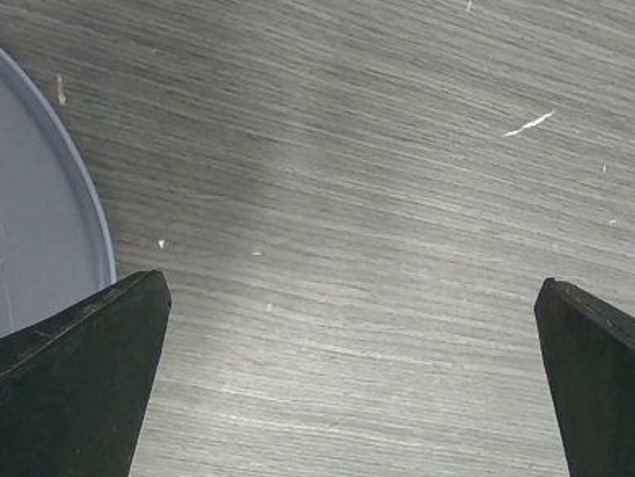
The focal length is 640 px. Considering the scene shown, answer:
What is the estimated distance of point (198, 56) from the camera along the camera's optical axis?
24.0 cm

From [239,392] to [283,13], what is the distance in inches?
5.96

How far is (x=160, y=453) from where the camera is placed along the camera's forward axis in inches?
10.44

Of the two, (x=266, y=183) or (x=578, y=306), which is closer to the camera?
(x=578, y=306)

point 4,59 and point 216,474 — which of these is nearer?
point 4,59

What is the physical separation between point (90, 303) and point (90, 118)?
13.3 centimetres

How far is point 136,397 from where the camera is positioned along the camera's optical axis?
0.134 m

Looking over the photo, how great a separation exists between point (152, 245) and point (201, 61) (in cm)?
7.3

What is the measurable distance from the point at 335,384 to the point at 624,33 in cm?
19.6

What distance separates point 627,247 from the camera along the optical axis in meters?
0.283

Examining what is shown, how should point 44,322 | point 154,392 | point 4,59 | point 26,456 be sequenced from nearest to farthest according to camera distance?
point 26,456 < point 44,322 < point 4,59 < point 154,392

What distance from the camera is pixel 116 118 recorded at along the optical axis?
9.45 inches

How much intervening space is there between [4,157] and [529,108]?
0.677 feet

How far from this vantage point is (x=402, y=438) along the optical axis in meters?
0.281

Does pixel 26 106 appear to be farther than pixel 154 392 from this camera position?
No

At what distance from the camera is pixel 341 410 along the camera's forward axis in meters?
0.274

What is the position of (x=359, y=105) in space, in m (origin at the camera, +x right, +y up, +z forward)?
(0.017, 0.053, 0.253)

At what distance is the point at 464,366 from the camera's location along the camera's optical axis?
28.0 centimetres

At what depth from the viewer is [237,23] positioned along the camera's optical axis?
9.47 inches

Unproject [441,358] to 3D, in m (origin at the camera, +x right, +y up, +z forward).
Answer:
(0.054, -0.052, 0.277)

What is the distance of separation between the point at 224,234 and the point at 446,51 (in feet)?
0.379

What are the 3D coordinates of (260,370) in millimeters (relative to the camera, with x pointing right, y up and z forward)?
(-23, -54, 265)

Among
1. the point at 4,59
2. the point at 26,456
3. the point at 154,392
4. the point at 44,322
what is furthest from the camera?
the point at 154,392
